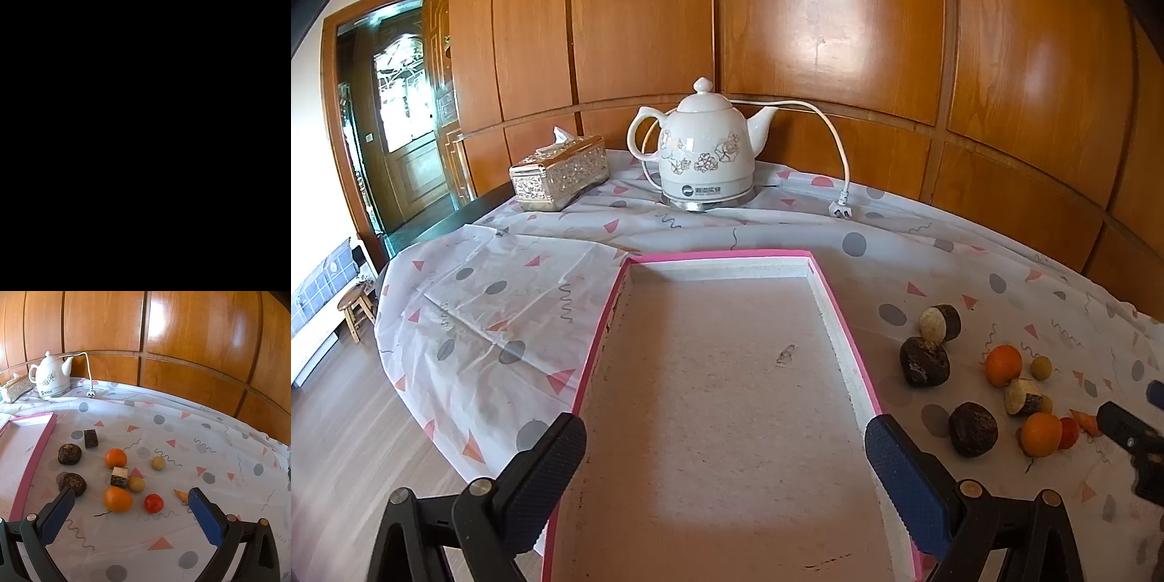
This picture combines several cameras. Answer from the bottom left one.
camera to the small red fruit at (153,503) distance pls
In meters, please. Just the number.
0.181
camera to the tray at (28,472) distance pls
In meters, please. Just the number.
0.169
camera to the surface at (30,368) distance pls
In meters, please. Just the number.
0.375
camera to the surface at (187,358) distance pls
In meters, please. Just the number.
0.384
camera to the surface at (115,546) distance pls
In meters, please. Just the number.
0.135
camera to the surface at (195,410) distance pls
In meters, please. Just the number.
0.426
